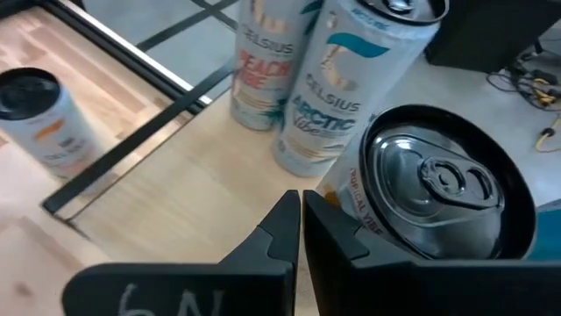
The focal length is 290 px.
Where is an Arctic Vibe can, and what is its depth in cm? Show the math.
Location: (351, 88)
Opposite edges: (308, 45), (384, 96)
Size in the image = √((384 - 308)² + (96 - 45)²) = 92 px
Actual size ≈ 5.1 cm
Depth = focal length × actual size / size in the image = 290 × 5.1 / 92 = 16.1 cm
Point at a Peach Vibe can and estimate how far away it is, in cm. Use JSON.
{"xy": [262, 61], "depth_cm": 19.2}
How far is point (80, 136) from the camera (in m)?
0.271
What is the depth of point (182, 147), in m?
0.242
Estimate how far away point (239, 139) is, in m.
0.257
